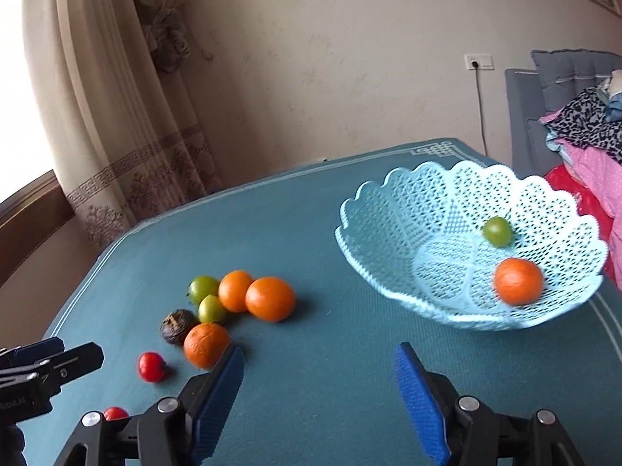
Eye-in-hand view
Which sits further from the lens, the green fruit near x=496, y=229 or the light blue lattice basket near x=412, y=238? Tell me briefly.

The more distant is the light blue lattice basket.

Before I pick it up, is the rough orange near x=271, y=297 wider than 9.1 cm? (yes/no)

No

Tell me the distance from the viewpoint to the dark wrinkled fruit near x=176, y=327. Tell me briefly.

24.2 cm from the camera.

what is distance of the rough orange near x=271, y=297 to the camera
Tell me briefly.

Around 22.9 cm.

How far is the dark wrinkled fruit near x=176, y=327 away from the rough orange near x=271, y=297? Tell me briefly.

The distance is about 10.2 cm.

